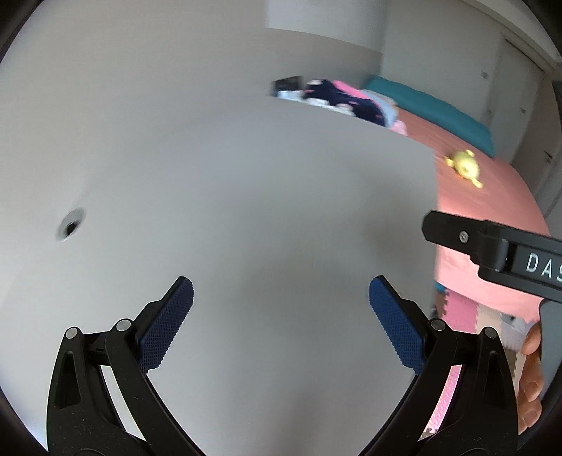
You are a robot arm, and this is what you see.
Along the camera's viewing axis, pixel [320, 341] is 16cm out.
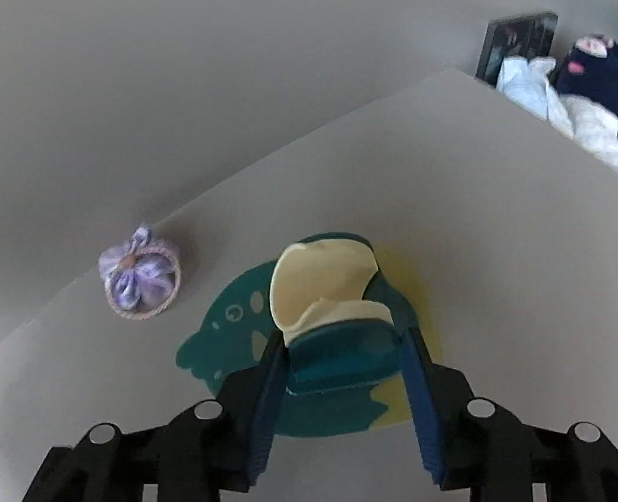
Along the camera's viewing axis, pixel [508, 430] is 6cm out.
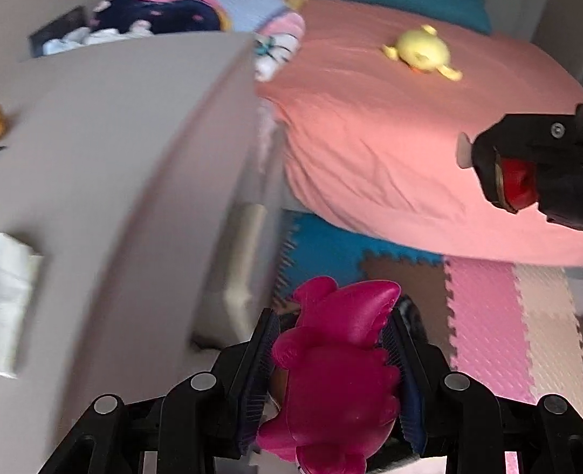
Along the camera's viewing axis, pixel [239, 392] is 8cm out.
